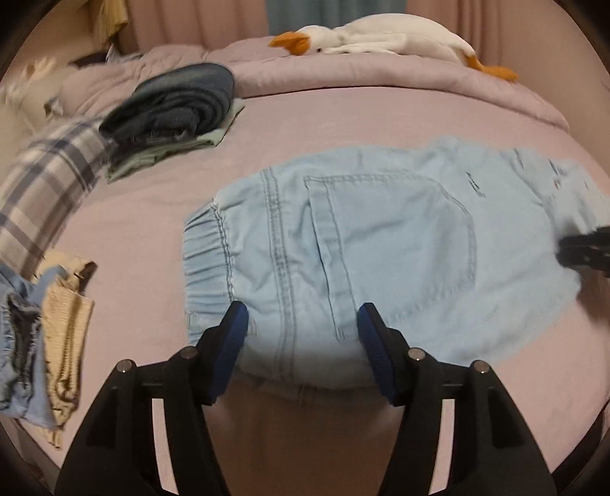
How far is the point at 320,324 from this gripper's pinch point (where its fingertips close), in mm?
19

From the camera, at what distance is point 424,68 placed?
0.374 metres

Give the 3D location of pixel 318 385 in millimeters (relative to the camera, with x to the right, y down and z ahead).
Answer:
(7, 67, 105)

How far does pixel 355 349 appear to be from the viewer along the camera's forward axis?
108mm

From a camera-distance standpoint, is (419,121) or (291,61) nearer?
(419,121)

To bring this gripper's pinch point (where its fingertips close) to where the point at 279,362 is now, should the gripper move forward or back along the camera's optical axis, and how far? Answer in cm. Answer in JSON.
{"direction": "back", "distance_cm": 2.4}

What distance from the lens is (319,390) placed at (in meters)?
0.107

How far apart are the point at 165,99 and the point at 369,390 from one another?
1.185 ft

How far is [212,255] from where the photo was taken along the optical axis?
0.411 ft

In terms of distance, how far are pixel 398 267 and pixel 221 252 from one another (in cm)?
10.0

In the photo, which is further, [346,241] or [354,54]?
[354,54]

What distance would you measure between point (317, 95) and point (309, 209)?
1.068 feet

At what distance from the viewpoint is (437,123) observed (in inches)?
10.18

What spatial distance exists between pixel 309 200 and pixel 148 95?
28.2 centimetres

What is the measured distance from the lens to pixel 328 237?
0.133 meters

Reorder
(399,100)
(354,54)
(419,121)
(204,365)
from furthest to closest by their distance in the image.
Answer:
(354,54), (399,100), (419,121), (204,365)

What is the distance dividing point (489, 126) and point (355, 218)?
362mm

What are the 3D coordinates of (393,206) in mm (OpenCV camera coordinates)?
(57, -29, 142)

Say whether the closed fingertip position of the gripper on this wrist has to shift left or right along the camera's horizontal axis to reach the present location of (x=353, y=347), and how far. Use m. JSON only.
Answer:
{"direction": "right", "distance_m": 0.024}

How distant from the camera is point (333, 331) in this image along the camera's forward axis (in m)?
0.112

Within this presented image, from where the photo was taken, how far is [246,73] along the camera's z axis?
0.366 m

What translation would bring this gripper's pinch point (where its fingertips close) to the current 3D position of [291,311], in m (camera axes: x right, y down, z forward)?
(-0.007, -0.005, -0.015)

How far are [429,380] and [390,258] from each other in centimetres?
8.2

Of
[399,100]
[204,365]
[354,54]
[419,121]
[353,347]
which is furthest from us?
[354,54]

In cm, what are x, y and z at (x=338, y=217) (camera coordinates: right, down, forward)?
(2.0, -2.0, 13.8)

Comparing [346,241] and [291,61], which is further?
[291,61]

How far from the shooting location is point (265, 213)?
0.137 m
